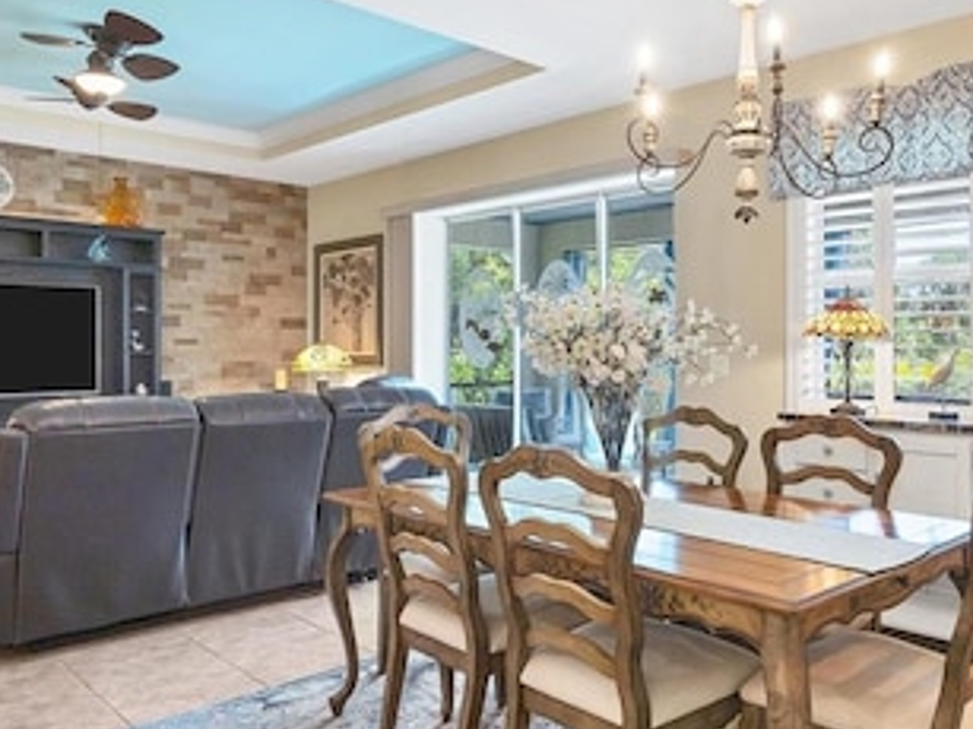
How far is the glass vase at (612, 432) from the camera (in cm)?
260.2
